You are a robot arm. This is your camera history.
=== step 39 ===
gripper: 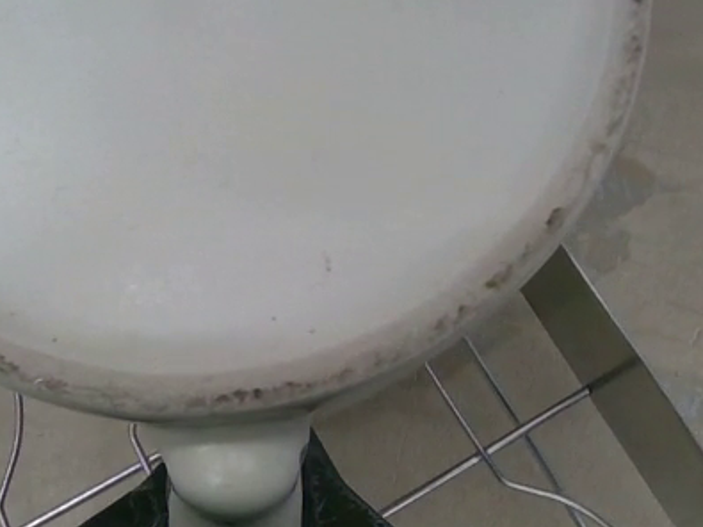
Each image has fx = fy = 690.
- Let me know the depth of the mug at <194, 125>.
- 8 centimetres
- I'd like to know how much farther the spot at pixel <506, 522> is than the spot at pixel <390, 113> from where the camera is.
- 14 centimetres
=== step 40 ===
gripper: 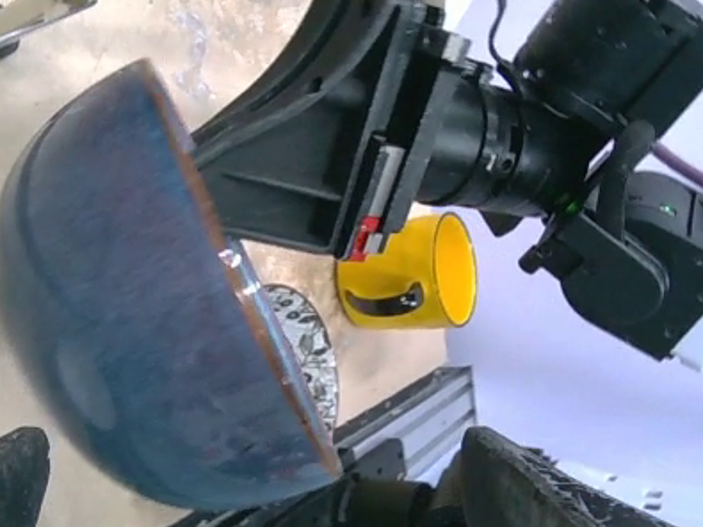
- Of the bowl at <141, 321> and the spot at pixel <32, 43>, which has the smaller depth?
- the bowl at <141, 321>
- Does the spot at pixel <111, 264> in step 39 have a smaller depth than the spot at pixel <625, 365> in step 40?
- yes
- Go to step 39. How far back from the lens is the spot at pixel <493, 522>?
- 22 centimetres
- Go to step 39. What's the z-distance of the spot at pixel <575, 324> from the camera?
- 24 centimetres
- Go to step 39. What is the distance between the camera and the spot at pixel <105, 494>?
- 21 centimetres
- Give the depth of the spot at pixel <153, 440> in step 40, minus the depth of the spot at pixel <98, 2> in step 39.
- 8 centimetres
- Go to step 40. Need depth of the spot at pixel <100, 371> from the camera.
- 15 centimetres
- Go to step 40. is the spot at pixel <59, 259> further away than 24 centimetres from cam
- no
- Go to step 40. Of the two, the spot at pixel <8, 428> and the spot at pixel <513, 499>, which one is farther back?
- the spot at pixel <8, 428>
